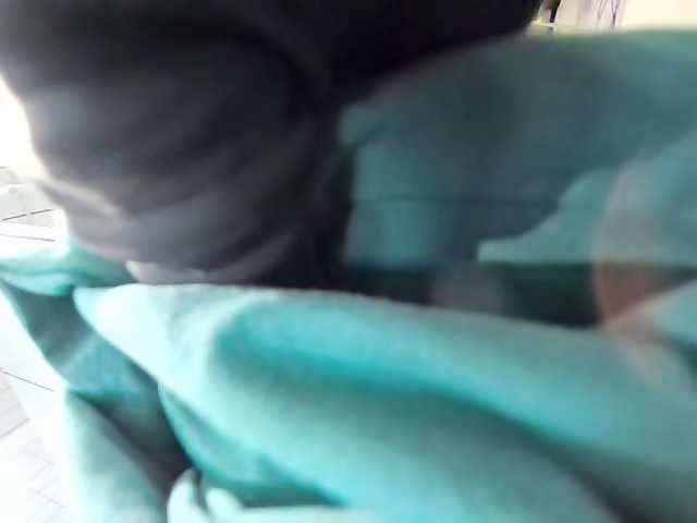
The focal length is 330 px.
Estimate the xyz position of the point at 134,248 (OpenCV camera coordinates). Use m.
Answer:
(-0.041, -0.005, 0.066)

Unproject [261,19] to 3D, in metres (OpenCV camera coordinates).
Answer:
(-0.011, -0.037, 0.047)

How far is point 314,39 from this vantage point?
0.05 m

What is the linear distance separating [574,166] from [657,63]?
0.084 feet

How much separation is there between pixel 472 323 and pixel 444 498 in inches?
0.93

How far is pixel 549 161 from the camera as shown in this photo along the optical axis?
0.237 ft

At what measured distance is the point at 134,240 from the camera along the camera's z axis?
6.5cm

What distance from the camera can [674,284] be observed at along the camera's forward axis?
6.1 cm

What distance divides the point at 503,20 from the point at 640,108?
0.04 meters

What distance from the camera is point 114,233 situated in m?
0.07

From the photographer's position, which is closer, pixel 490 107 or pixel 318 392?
pixel 318 392

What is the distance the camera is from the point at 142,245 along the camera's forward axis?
66 mm

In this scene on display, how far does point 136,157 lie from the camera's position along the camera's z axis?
6.2 centimetres

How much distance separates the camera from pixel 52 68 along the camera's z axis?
72 millimetres

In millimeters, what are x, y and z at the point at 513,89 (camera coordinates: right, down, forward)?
(39, -41, 72)

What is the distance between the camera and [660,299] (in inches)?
3.01

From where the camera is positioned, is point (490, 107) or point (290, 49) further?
point (490, 107)

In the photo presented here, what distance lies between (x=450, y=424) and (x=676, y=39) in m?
0.09

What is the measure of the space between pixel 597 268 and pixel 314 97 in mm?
67
